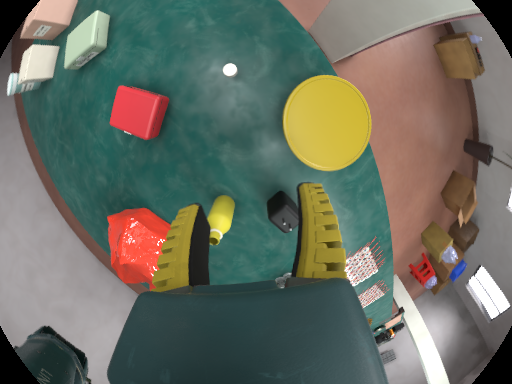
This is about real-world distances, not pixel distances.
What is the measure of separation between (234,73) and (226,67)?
0.020 meters

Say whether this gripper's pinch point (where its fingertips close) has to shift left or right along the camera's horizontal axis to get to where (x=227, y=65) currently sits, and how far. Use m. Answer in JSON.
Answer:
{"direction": "left", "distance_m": 0.047}

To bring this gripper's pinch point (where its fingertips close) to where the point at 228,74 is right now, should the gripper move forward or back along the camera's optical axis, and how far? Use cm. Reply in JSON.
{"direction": "forward", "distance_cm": 12.4}

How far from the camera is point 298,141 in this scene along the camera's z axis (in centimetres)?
24.9

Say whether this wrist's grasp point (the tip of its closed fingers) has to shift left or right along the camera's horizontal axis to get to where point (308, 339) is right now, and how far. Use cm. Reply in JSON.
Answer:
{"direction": "right", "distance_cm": 1.7}

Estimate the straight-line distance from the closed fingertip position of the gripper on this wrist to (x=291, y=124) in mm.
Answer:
161

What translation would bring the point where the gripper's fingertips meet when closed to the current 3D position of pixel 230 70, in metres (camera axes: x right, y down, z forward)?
(-0.042, -0.235, 0.121)

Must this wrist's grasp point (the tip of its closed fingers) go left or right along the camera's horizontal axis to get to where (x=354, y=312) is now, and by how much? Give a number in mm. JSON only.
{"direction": "right", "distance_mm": 29}

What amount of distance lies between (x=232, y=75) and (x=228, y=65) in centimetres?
2.2

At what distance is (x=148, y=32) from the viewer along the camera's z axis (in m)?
0.214

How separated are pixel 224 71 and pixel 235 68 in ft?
0.068

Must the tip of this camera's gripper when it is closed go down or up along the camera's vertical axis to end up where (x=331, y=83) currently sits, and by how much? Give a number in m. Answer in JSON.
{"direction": "up", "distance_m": 0.177}

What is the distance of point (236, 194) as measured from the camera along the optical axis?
0.386 metres

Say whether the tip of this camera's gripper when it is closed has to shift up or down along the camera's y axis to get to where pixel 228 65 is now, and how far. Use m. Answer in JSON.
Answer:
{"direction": "up", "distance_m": 0.245}

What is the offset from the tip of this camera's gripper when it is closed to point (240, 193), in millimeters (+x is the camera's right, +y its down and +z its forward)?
(-30, -12, 245)

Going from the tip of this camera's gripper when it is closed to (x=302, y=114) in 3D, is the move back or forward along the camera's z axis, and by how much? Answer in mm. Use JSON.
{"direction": "forward", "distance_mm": 92}

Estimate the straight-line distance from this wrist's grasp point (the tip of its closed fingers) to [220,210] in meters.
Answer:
0.198

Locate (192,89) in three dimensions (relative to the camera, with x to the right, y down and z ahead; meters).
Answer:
(-0.125, -0.202, 0.287)

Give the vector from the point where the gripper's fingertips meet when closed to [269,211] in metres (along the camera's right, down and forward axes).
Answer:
(0.031, 0.023, 0.200)

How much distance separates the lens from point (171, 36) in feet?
0.749
